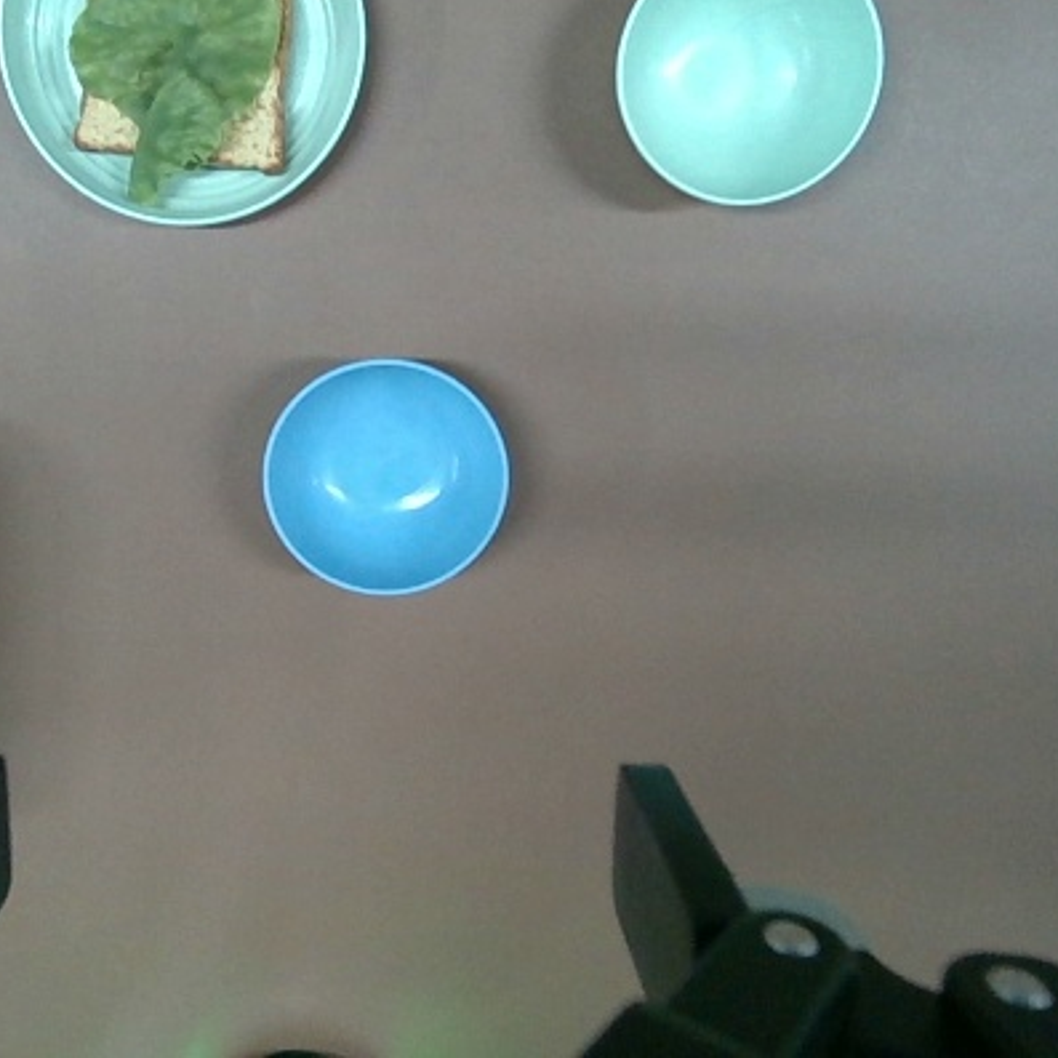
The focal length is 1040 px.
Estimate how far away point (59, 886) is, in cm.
69.1
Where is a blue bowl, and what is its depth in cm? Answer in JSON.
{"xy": [387, 475], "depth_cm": 61.5}
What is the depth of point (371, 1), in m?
0.569
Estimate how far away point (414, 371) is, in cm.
59.2
